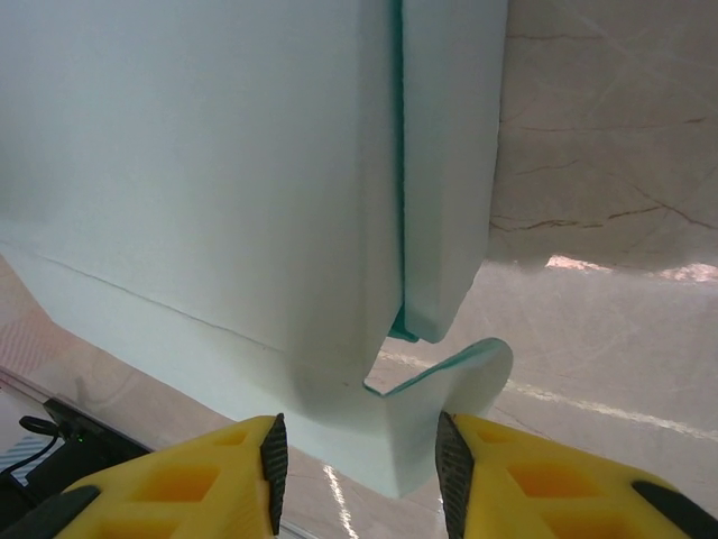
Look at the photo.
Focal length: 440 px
1. Please tell me the depth of pixel (542, 135) as seen from the camera. Answer in inches.
around 3.8 inches
2. Please tell me the depth of pixel (232, 186) as seen from the camera. Answer in inches.
around 3.0 inches
3. Please tell me the depth of pixel (711, 206) as seen from the camera. Answer in inches.
around 3.4 inches
4. Please tell me the depth of pixel (519, 484) as seen from the camera. Answer in inches.
around 2.6 inches
